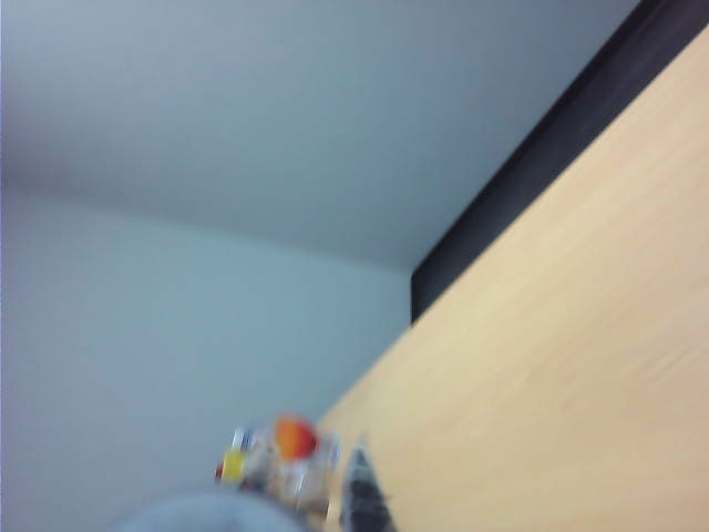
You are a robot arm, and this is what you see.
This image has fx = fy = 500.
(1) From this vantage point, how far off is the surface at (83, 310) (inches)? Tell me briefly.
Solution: The camera is separated from the surface at (83, 310) by 81.9 inches.
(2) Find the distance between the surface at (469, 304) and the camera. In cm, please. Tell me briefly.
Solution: In this image, the depth of the surface at (469, 304) is roughly 68.5 centimetres.
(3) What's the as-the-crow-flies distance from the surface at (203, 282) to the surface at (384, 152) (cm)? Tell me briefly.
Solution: Taking depth into account, the surface at (203, 282) and the surface at (384, 152) are 104.9 centimetres apart.
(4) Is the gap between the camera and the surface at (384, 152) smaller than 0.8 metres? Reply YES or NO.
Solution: NO
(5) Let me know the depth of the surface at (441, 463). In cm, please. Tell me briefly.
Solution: Relative to the camera, the surface at (441, 463) sits at a depth of 67.1 centimetres.
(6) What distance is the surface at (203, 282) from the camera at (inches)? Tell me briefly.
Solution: The surface at (203, 282) lies at roughly 92.1 inches from the camera.
